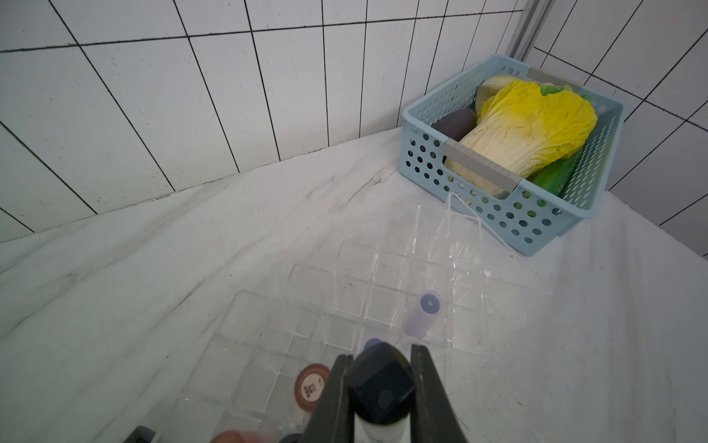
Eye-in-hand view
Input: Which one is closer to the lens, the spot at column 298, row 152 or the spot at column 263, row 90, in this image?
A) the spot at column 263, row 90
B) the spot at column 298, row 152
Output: A
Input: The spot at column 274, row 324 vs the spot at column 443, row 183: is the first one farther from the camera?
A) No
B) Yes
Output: A
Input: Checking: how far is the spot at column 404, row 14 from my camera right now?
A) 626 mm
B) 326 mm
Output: B
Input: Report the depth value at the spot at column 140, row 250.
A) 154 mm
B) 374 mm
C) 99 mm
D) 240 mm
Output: D
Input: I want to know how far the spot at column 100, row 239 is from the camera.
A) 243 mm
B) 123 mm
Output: A
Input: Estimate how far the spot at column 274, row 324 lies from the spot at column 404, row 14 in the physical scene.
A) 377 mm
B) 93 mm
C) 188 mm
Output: A
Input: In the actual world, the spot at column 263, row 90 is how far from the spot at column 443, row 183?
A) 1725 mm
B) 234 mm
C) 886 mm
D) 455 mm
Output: B
